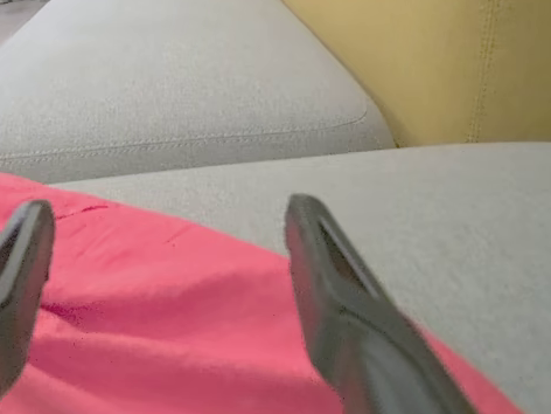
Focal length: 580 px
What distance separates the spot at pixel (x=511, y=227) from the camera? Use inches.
14.4 inches
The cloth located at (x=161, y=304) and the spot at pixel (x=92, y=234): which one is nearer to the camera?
The cloth located at (x=161, y=304)
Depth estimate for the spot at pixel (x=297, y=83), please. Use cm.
66.8 centimeters
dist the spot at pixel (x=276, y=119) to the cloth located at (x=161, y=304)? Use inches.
15.6 inches
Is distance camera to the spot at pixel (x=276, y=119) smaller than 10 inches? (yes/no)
No
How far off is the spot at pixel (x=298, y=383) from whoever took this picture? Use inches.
8.0 inches
